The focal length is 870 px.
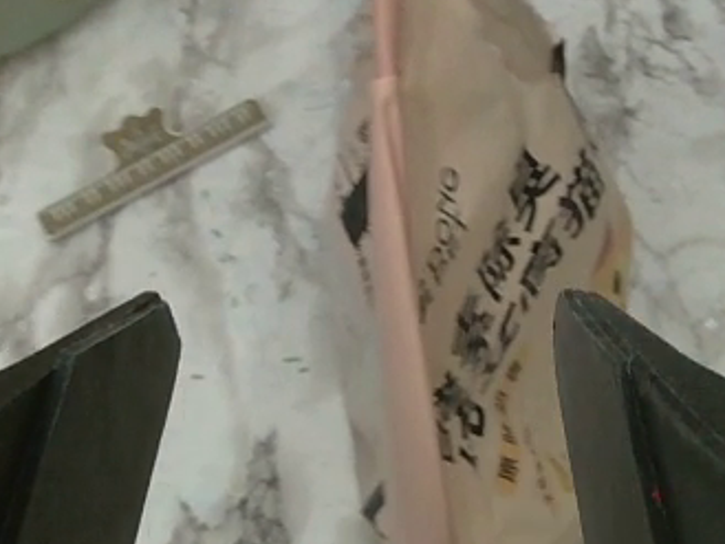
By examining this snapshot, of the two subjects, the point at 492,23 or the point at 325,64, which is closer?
the point at 492,23

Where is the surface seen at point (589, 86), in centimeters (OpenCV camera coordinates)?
(13.7, -11.1, 50.7)

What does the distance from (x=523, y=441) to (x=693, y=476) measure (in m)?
0.222

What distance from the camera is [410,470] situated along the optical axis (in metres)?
0.186

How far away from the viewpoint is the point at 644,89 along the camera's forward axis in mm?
501

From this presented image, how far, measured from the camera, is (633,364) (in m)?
0.106

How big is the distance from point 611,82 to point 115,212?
1.008 feet

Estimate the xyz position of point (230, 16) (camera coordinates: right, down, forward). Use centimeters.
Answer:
(-8.8, -17.0, 56.8)

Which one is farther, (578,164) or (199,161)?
(199,161)

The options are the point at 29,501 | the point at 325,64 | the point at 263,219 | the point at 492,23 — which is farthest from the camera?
the point at 325,64

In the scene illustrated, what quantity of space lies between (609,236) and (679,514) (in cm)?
24.4

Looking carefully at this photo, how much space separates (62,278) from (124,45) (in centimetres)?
16.7

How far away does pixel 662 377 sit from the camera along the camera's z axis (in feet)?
0.333

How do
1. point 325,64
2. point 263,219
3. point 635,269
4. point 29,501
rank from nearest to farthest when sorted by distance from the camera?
point 29,501 < point 635,269 < point 263,219 < point 325,64

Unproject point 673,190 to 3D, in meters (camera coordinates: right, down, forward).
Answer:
(0.174, -0.046, 0.474)

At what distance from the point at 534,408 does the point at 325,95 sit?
28.3 cm

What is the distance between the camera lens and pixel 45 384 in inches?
4.05

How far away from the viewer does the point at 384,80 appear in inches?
7.38

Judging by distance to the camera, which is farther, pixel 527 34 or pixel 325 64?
pixel 325 64

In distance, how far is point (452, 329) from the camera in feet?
0.798

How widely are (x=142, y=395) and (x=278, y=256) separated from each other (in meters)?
0.365

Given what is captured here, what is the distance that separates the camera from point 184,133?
0.537 metres

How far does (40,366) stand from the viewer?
11.0 centimetres
